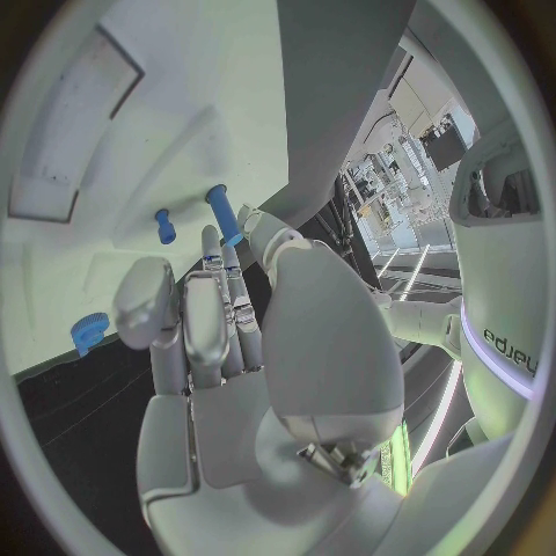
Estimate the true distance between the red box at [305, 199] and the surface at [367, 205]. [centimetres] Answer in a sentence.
I can't find the red box in this picture.
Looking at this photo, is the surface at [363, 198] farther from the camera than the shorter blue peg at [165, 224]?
yes
